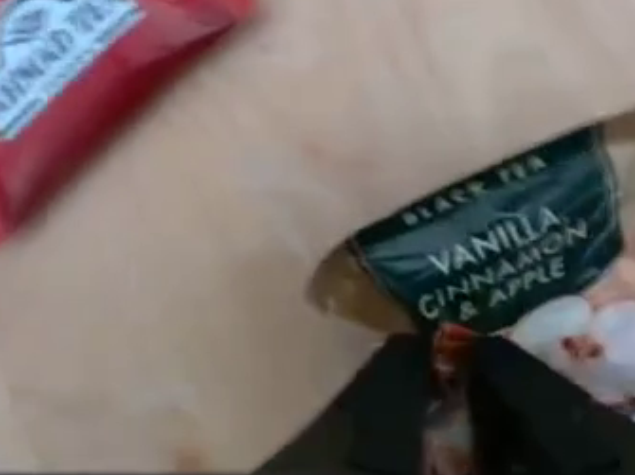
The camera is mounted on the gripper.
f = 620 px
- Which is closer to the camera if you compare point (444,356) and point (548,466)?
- From the camera's viewpoint, the closer of point (444,356) and point (548,466) is point (548,466).
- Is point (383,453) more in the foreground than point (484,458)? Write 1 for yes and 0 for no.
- 1
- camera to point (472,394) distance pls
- The camera's distance to point (472,394) comes out to 91 mm.
